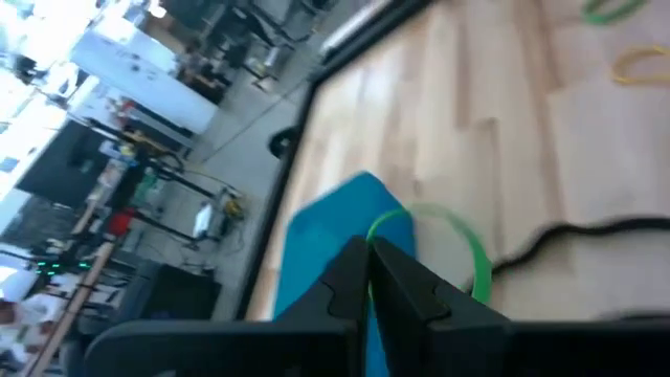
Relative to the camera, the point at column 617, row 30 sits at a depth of 26.4 cm.
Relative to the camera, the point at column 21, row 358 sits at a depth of 233.4 cm.
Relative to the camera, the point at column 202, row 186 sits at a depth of 399.1 cm.
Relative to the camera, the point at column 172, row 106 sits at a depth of 494.8 cm.
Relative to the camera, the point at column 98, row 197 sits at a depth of 302.5 cm.
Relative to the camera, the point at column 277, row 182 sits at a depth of 58.5 cm.
